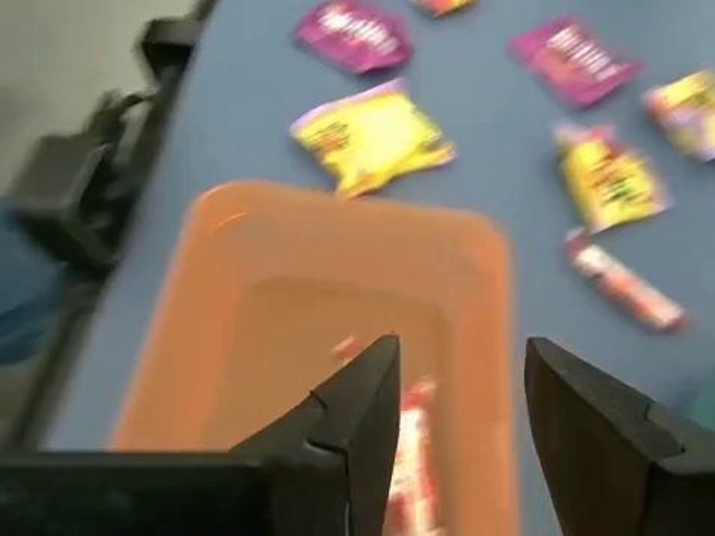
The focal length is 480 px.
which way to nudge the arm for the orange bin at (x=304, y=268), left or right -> Left
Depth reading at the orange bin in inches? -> 9.5 in
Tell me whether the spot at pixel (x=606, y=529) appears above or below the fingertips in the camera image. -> Below
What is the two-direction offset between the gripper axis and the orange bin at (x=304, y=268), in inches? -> Left: 2.8 in and down: 1.1 in
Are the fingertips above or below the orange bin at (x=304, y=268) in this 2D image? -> Below
